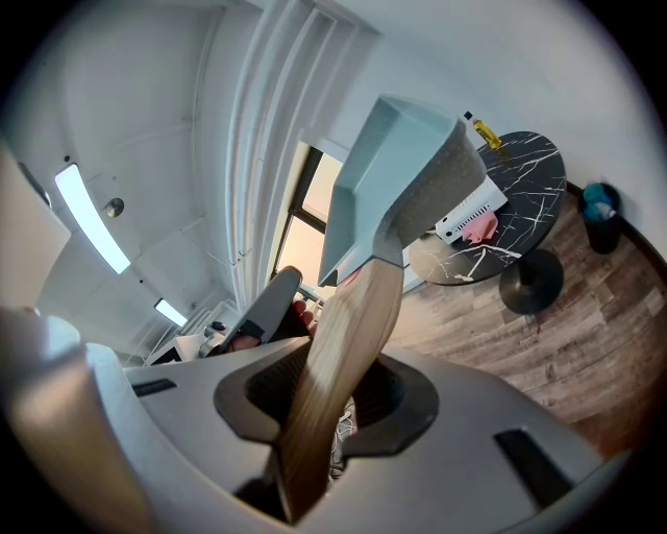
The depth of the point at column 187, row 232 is 2.10 m.
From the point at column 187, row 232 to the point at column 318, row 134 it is 2.60 m.
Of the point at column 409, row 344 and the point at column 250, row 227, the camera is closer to the point at column 409, row 344.
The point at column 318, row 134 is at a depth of 1.11 m.
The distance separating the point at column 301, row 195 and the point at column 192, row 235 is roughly 2.18 m.
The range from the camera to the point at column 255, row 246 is 2.33 m.
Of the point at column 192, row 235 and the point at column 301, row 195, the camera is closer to the point at column 301, row 195.
